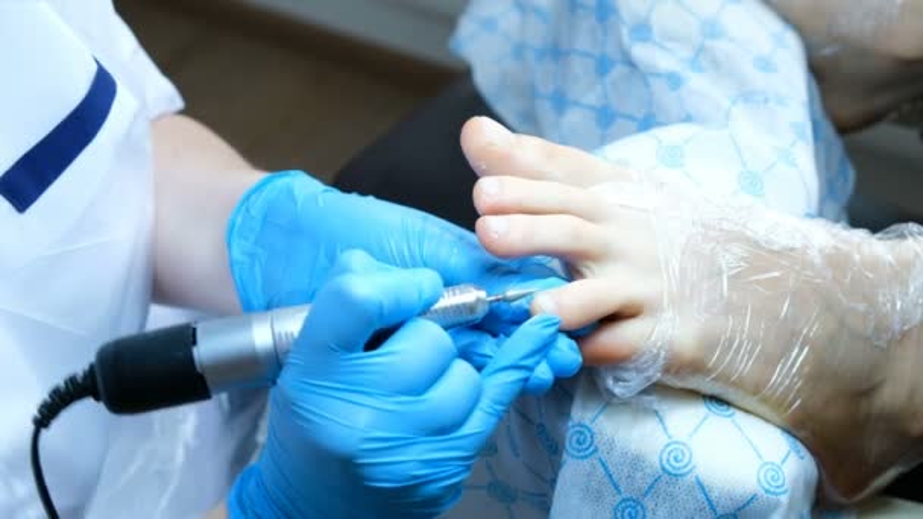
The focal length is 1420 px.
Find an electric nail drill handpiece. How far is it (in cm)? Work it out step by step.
Pixel: (236, 352)
Opposite edges: (96, 383), (533, 292)
Apparent span = √((533 - 96)² + (383 - 292)²) = 446 px
True span ≈ 15.0 cm
Depth = focal length · true span / apparent span = 1420 · 15.0 / 446 = 47.8 cm
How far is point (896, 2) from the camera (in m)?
0.618
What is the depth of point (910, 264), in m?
0.542
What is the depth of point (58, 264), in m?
0.531
